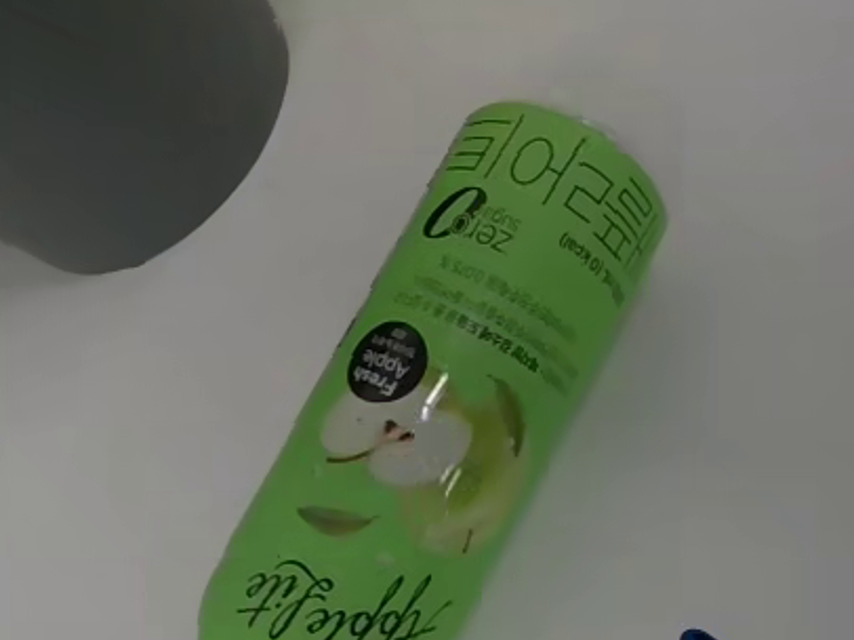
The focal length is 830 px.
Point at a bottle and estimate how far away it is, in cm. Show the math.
Location: (413, 457)
Edge pixels: (294, 434), (502, 549)
Apparent size = √((502 − 294)² + (549 − 434)²) = 238 px
Actual size ≈ 6.0 cm
Depth = focal length × actual size / apparent size = 830 × 6.0 / 238 = 20.9 cm
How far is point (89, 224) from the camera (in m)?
0.321
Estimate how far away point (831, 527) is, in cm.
19.9
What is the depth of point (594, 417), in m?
0.237
